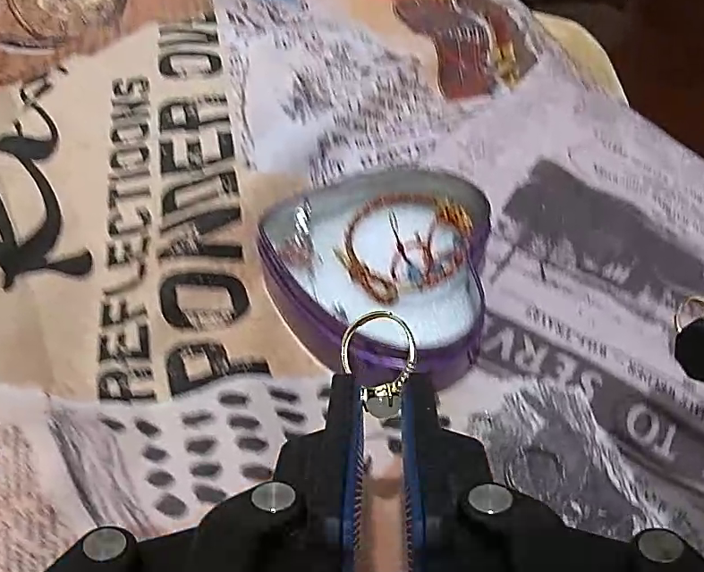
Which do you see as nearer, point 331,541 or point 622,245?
point 331,541

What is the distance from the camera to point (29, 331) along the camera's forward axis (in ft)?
0.640

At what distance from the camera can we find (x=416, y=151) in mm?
302

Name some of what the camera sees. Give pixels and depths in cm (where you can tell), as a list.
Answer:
- gold ring (377, 344)
- red-gold bracelet (402, 255)
- purple heart-shaped tin (456, 344): 19.3 cm

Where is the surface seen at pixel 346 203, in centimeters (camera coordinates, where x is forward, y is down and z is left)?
(24.9, -3.8, 0.3)

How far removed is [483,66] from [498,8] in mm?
148

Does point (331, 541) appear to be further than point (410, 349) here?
No

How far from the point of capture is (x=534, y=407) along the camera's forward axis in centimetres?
20.3

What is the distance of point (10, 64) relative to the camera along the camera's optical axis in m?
0.376

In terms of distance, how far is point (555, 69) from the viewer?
0.396m

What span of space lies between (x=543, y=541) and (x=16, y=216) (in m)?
0.261

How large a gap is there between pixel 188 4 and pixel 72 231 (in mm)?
330

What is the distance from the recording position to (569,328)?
8.85 inches

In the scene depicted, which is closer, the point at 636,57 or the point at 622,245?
the point at 622,245

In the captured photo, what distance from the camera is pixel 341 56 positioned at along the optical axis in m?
0.347

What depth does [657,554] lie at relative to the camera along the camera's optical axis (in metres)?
0.063

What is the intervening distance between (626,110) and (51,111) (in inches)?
15.91

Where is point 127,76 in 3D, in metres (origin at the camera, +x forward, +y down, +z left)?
(0.301, -0.126, 0.140)
